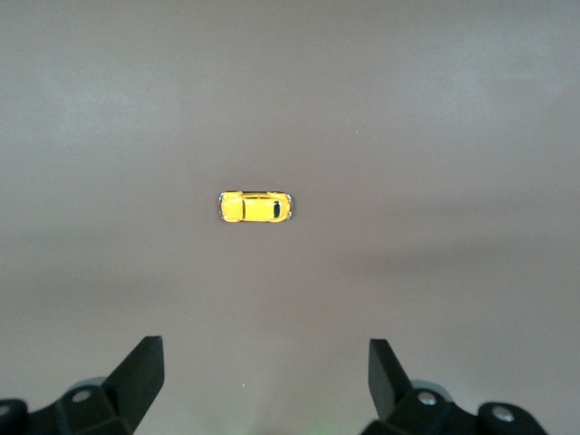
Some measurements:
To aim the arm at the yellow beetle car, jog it 0.063 m to the left and 0.036 m up.
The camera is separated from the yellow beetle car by 0.528 m.
